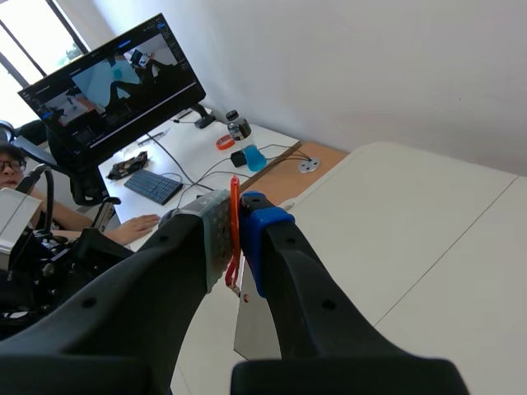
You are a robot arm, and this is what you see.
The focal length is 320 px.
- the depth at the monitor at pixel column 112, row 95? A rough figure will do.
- Approximately 51 inches.
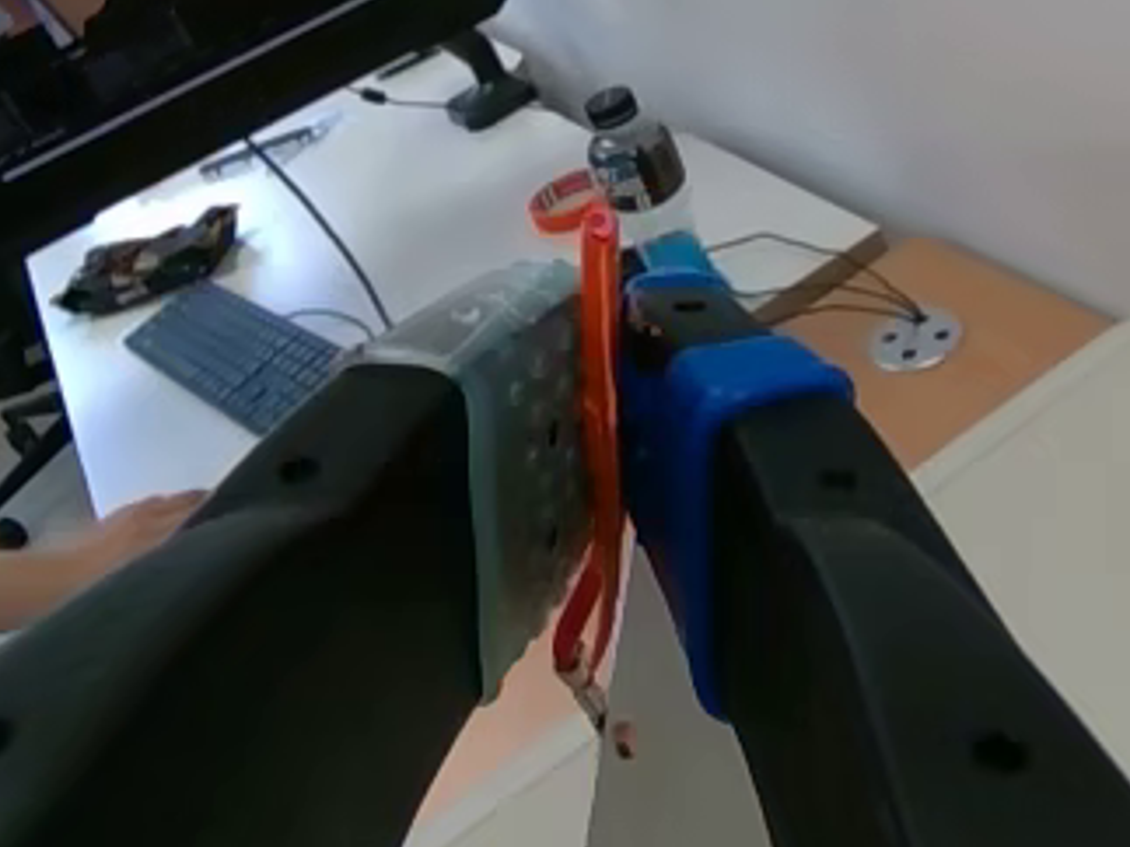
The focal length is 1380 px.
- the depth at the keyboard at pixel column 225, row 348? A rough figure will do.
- Approximately 55 inches.
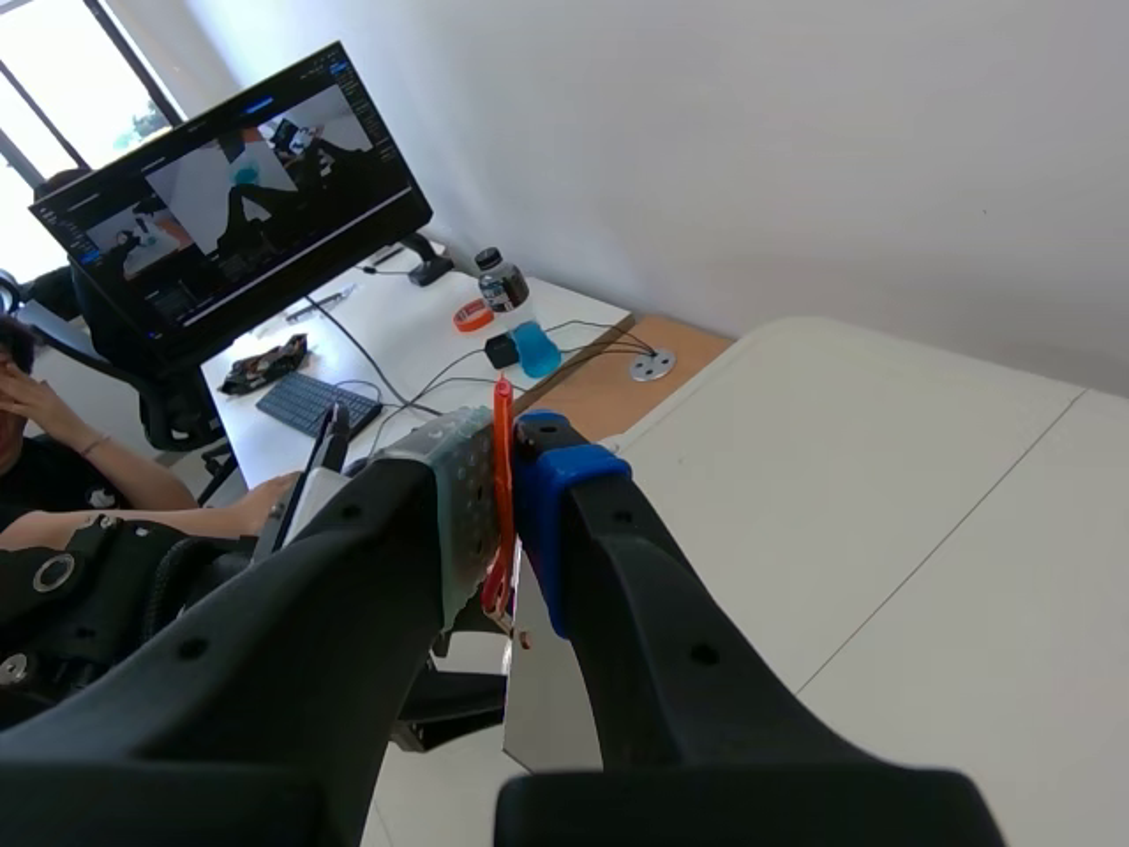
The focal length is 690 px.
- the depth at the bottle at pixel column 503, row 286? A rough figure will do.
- Approximately 42 inches.
